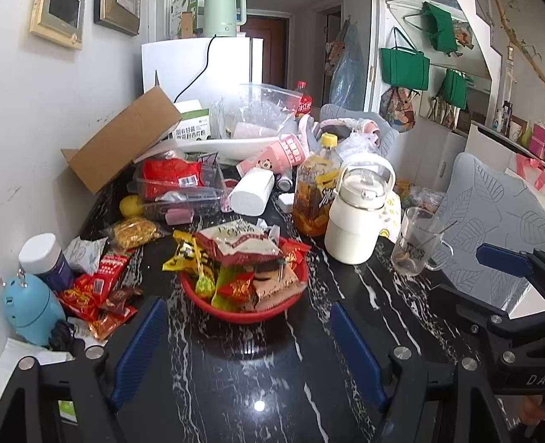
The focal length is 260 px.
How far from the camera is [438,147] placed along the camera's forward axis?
1832 mm

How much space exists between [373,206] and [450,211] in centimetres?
47.3

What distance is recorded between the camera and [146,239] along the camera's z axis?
0.454 meters

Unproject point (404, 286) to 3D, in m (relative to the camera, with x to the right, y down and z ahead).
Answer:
(0.246, 0.114, 0.420)

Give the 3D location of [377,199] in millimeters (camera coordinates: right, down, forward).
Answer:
(167, -35, 385)

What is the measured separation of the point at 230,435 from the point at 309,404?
98mm

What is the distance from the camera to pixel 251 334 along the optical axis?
32.5 cm

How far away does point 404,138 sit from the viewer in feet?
6.738

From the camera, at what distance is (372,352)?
0.256 feet

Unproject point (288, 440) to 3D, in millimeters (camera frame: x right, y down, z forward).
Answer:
(25, 236, 206)

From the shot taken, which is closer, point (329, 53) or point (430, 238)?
point (430, 238)

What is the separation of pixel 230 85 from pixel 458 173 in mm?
914

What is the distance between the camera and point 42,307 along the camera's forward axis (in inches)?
8.55

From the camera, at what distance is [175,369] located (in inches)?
10.49

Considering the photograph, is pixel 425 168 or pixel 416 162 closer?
pixel 425 168

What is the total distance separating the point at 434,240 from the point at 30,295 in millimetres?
611

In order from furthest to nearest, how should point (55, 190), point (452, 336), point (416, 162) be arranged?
point (416, 162), point (55, 190), point (452, 336)

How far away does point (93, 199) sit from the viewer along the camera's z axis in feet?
1.872

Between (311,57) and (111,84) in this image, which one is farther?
(311,57)

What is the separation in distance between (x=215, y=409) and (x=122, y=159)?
438 mm

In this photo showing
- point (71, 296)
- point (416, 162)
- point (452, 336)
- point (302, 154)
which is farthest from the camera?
point (416, 162)

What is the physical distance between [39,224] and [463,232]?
101.9 centimetres

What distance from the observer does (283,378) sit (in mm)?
274
